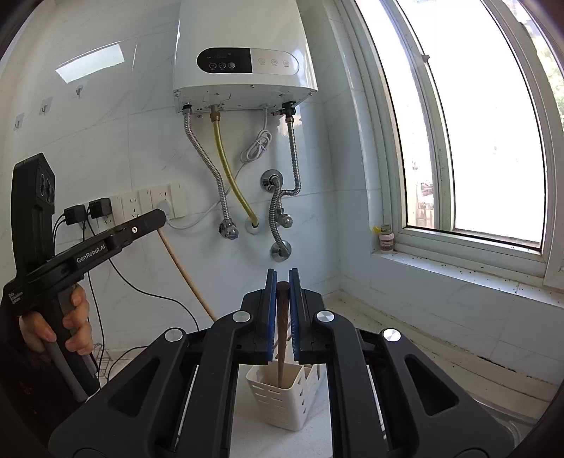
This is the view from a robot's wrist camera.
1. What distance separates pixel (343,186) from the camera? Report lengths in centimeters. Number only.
65.3
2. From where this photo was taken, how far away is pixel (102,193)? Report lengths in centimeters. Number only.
42.1
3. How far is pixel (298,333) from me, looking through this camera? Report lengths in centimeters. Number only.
7.4
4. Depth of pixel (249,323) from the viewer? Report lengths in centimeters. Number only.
7.5
